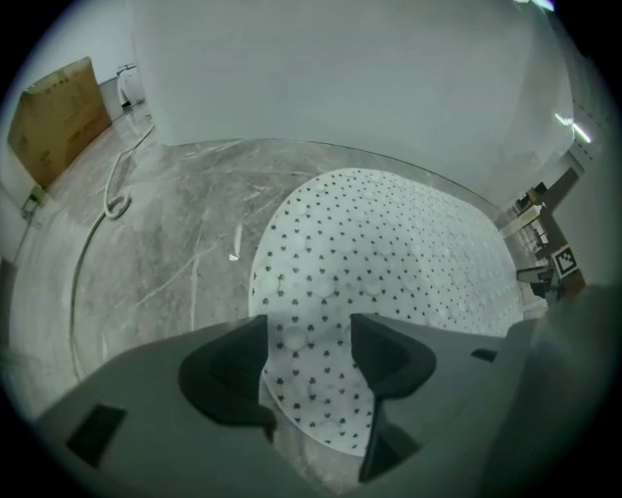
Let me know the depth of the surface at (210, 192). 160 mm
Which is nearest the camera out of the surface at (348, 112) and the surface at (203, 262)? The surface at (203, 262)
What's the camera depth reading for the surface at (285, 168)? 199 mm
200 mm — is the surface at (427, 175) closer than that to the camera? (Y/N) N
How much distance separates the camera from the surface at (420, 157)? 268 mm
